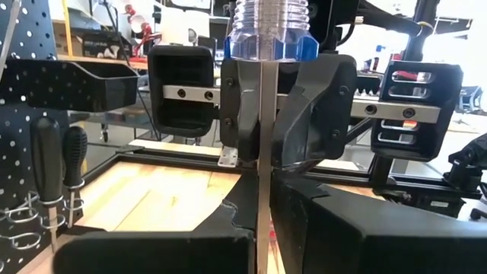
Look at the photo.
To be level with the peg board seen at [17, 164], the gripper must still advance 17.4cm.
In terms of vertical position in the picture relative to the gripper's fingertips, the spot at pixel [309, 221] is further down.
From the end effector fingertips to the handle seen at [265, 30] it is 6.2cm.
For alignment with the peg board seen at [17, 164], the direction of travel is left.
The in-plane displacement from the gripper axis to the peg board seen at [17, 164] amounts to 29.2cm to the left and 7.5cm down.
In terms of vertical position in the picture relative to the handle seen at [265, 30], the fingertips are further down.
